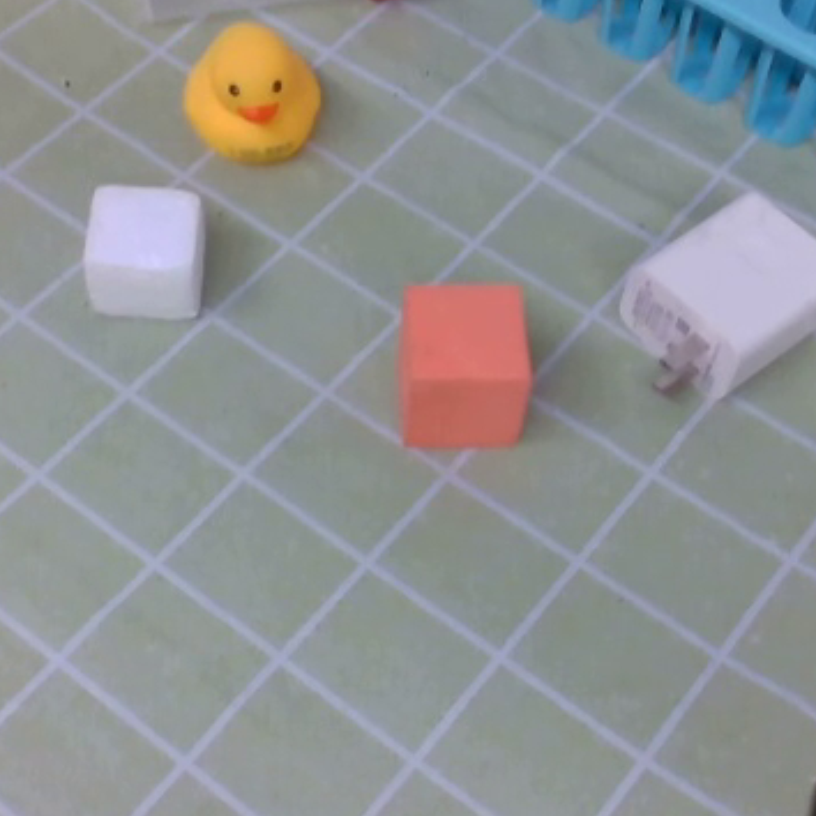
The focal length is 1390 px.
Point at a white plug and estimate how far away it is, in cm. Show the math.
Location: (743, 286)
Edges: (650, 350), (815, 240)
Span in pixels = √((815 - 650)² + (350 - 240)²) = 198 px
Real span ≈ 6.3 cm
Distance from the camera = focal length · real span / span in pixels = 1390 · 6.3 / 198 = 44.2 cm
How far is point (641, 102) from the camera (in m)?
0.533
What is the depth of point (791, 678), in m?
0.411
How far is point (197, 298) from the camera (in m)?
0.468
